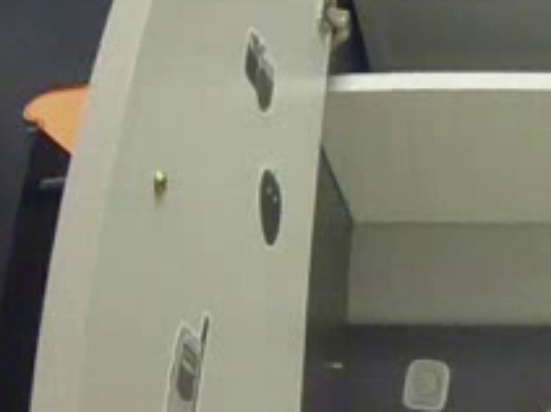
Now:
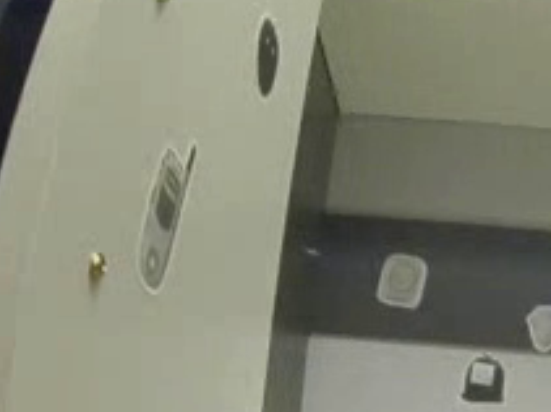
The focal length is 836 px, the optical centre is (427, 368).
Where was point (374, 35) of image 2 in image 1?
[378, 149]
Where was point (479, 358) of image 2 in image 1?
out of view
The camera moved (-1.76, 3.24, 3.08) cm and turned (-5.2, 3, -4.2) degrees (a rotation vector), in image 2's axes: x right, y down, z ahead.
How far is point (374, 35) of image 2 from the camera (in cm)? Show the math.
Same point in image 1: (378, 149)
Lens distortion: too large to triangulate
Estimated depth ≈ 63.1 cm
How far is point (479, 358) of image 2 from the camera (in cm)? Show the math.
Same point in image 1: out of view, so can't triangulate
Estimated depth ≈ 72.7 cm
